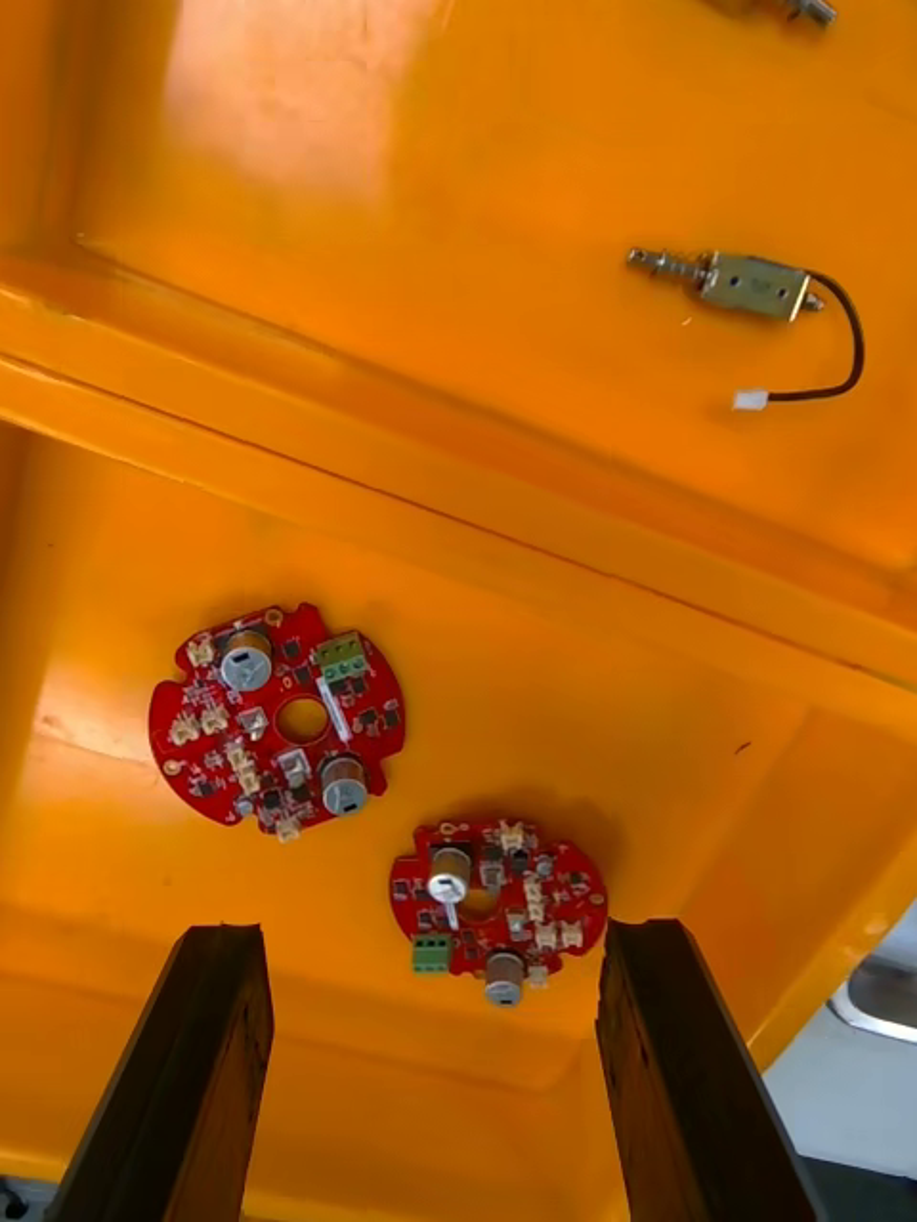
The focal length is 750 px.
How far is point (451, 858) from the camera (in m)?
0.297
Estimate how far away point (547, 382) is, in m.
0.240
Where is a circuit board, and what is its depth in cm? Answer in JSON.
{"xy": [228, 736], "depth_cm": 27.2}
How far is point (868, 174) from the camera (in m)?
0.219
